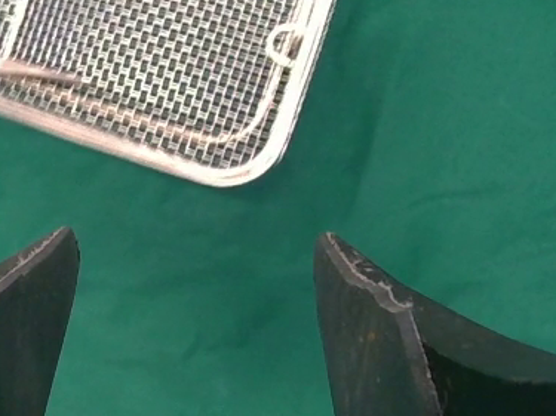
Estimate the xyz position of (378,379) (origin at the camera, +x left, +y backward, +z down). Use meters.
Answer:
(-0.016, -0.096, 0.027)

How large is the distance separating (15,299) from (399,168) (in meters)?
0.226

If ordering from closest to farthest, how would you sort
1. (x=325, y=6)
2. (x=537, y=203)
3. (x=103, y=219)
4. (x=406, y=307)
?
1. (x=406, y=307)
2. (x=325, y=6)
3. (x=537, y=203)
4. (x=103, y=219)

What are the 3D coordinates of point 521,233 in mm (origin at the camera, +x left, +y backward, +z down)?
(-116, -291, 12)

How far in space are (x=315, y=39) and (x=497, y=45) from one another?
111 millimetres

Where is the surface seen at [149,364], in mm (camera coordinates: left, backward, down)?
(70, -312, 85)

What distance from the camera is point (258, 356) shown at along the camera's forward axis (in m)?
0.305

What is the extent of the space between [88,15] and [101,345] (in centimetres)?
18.5

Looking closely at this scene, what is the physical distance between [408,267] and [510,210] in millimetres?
55

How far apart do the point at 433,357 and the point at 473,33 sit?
0.834ft

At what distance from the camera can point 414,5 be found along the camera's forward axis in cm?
29.7

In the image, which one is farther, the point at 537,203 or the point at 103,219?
the point at 103,219

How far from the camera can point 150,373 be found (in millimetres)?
312

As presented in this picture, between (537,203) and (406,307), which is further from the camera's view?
(537,203)

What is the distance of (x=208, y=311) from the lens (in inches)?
12.15

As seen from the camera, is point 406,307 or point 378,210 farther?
point 378,210

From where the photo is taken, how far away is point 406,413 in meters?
0.082

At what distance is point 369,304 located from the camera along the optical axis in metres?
0.100

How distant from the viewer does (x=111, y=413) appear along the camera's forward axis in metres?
0.314

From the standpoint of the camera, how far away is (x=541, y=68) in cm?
29.0

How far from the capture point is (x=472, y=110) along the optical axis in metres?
0.294

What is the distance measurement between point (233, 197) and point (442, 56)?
12.7 centimetres

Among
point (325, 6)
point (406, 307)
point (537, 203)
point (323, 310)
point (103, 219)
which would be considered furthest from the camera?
point (103, 219)
